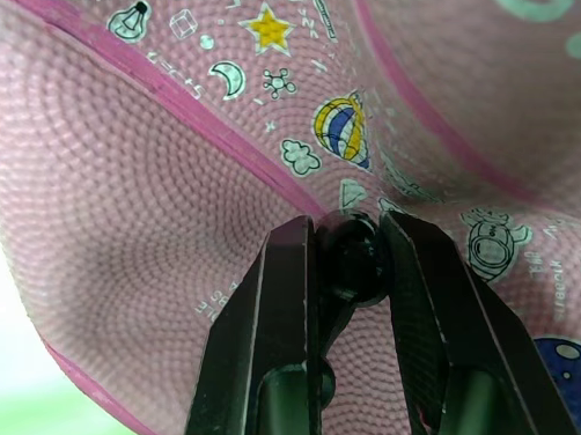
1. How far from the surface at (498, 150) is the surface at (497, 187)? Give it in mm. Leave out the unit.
13
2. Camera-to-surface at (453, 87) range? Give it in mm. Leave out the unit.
60
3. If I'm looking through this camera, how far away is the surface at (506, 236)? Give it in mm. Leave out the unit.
91
